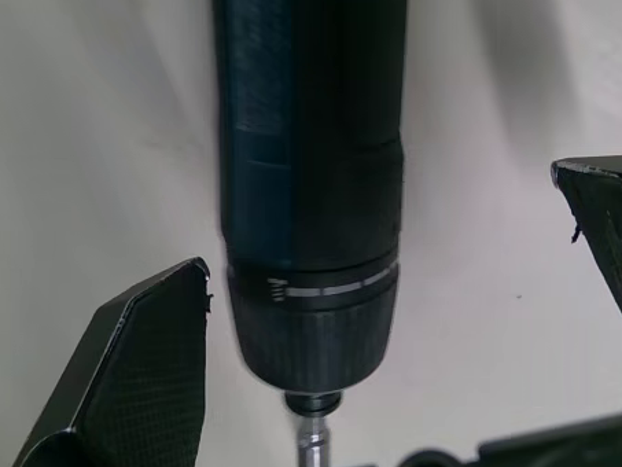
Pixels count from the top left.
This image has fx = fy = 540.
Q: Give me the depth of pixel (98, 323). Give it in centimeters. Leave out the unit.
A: 8.1
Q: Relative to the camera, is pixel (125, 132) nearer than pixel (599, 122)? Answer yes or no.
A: no
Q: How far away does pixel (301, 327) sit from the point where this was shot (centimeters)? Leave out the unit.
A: 10.2
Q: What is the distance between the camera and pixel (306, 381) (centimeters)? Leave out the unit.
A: 10.6
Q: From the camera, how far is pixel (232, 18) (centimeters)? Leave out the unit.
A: 8.9
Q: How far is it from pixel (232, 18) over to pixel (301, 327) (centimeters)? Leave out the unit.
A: 5.6
